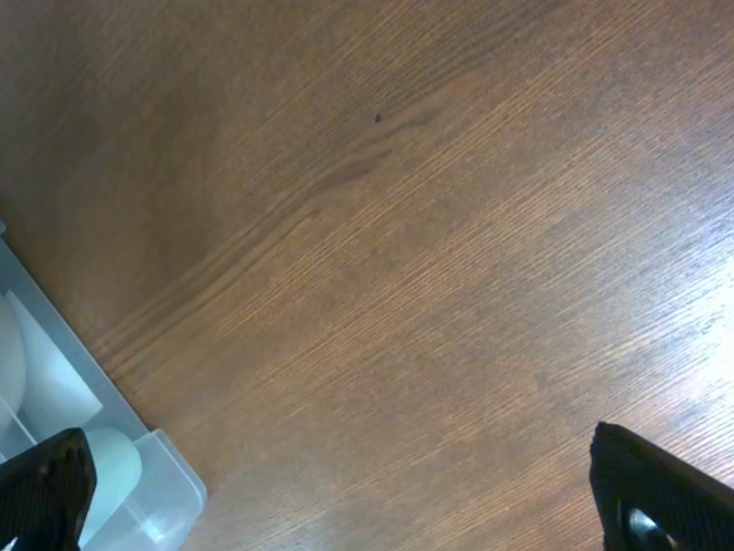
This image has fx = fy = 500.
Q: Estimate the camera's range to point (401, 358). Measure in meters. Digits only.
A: 0.342
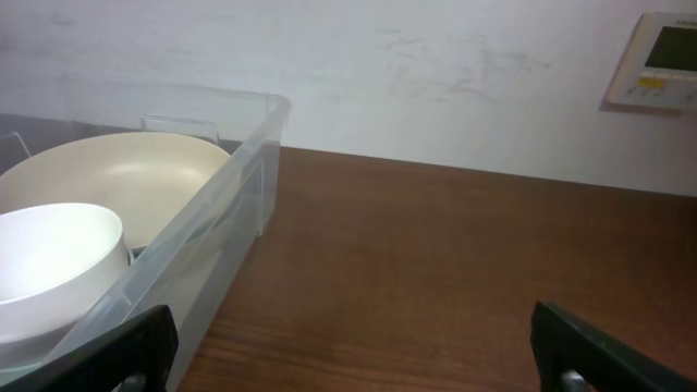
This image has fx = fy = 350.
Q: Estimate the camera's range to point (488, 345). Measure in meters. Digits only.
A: 0.297
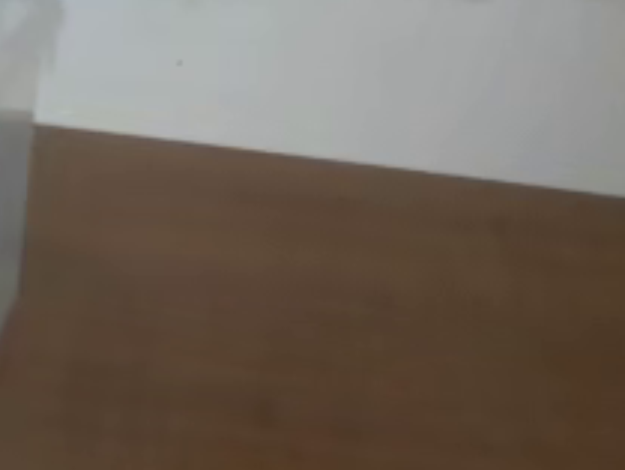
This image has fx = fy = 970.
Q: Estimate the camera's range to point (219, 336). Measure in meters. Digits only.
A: 0.438
